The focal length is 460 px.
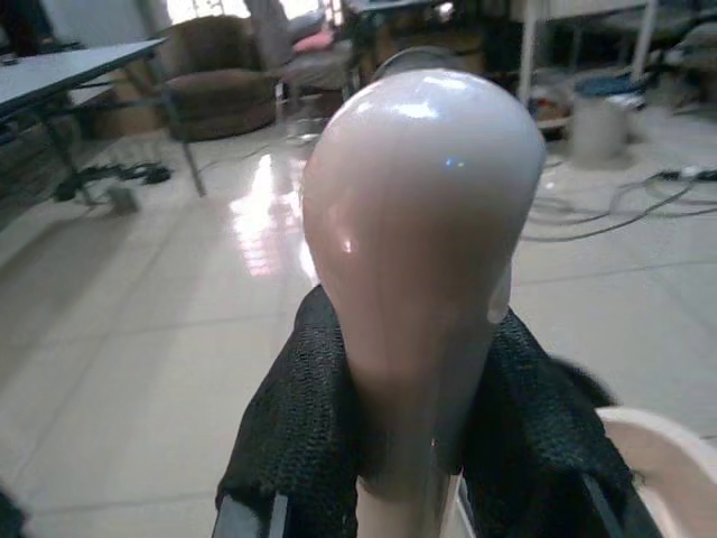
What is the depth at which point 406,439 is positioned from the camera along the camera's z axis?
6.9 centimetres

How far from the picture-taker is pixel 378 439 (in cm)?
7.0

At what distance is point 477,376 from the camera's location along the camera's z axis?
2.60 inches

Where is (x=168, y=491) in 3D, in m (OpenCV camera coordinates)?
(-0.368, 0.414, 0.854)

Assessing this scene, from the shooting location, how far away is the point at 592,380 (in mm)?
675

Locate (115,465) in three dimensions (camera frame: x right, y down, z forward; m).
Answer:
(-0.495, 0.388, 0.904)

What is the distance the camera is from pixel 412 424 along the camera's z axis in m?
0.067

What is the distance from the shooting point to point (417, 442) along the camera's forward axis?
70 millimetres

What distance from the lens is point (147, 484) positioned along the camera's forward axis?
867mm

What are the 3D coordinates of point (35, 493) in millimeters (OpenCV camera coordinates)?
(-638, 431, 881)

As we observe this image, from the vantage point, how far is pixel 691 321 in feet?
3.372

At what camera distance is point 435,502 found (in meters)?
0.086

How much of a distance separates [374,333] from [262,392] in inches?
0.93
